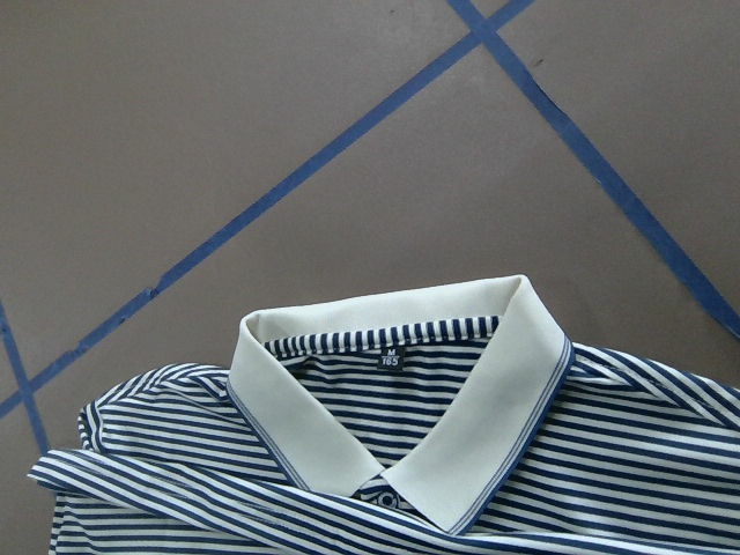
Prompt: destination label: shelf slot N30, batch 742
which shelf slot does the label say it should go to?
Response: it should go to shelf slot N30.

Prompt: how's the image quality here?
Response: a bit soft and grainy, dim lighting

Prompt: Camera-to-point (616, 354) range? Measure in cm. Format: JSON
Response: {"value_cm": 24.9}

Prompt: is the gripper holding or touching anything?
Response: no gripper visible in the photo

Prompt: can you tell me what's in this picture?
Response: a navy and white striped shirt with a cream collar is lying on a brownish-grey surface marked with crossing blue lines.

